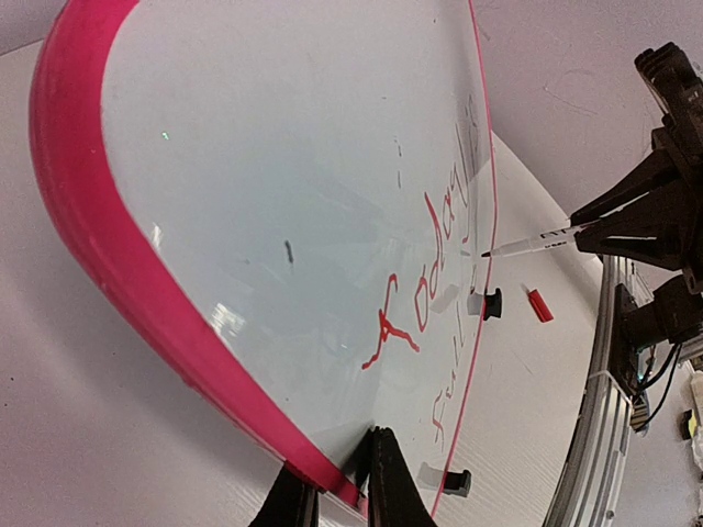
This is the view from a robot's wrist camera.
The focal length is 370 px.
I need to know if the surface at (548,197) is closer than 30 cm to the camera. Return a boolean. False
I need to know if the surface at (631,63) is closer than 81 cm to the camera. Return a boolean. True
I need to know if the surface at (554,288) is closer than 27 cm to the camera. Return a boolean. False
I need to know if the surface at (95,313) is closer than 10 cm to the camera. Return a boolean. False
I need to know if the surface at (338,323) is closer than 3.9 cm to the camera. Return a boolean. False
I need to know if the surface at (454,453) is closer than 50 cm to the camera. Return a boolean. True
